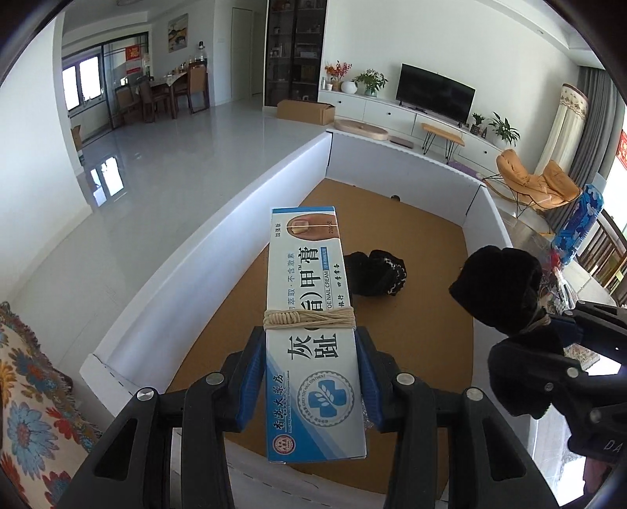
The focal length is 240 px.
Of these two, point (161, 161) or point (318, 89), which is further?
point (318, 89)

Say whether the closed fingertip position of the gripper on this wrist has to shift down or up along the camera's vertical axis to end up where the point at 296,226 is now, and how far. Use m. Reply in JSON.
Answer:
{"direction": "up", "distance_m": 0.063}

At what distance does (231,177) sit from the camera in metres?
1.674

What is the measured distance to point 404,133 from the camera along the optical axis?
7.935 feet

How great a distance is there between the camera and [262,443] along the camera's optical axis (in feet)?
0.528

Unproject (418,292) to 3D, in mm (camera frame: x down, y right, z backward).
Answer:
(28, 144, -289)

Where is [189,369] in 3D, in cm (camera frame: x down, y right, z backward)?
(9.5, -11.4, -19.9)

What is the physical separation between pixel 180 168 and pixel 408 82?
2748 mm

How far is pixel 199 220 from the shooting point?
4.426 feet

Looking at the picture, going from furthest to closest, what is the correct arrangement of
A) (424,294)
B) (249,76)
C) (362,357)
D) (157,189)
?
(249,76)
(157,189)
(424,294)
(362,357)

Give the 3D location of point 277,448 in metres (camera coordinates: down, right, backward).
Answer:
(0.074, -0.013, -0.081)

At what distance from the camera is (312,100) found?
8.901ft

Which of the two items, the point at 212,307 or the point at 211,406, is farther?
the point at 212,307

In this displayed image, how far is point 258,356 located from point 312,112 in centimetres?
305.7

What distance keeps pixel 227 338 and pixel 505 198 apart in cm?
282.1

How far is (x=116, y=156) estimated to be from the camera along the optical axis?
2.134m

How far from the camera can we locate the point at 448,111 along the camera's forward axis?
81.79 inches

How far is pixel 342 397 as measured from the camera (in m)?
0.093

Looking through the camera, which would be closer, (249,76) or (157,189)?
(157,189)

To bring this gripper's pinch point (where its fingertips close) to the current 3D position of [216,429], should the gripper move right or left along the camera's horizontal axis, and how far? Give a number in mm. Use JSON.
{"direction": "left", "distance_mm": 27}

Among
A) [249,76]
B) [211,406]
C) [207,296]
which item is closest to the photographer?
[211,406]

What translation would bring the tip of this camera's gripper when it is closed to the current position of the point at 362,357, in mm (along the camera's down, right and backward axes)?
(2, 24, 34)

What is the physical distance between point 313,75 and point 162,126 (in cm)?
245.2

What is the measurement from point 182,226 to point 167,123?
305.9cm

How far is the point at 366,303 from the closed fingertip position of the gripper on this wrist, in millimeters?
157

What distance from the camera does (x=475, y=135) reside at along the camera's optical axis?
79.65 inches

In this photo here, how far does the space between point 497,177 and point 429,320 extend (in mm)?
3050
